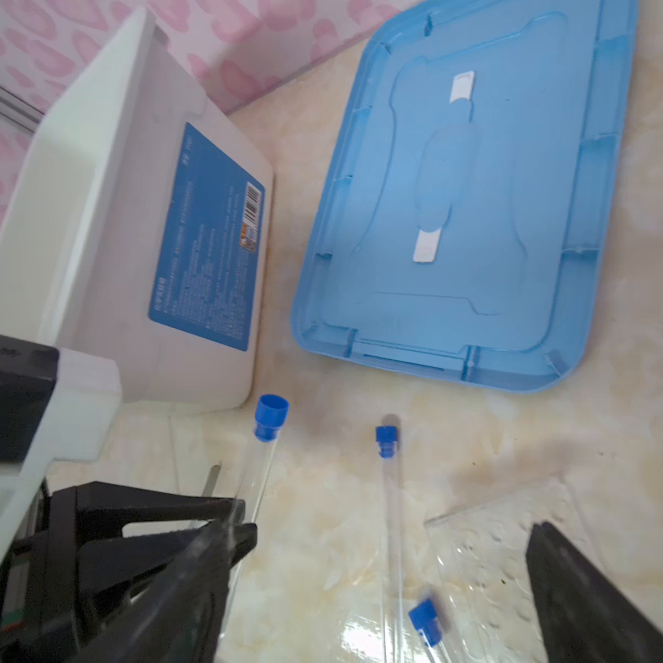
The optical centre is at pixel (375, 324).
**What move, in centimetres along the camera axes (x right, y down, z forward), would bring the gripper's fingertips exactly to the blue lid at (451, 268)?**
[5.8, -9.6, 18.6]

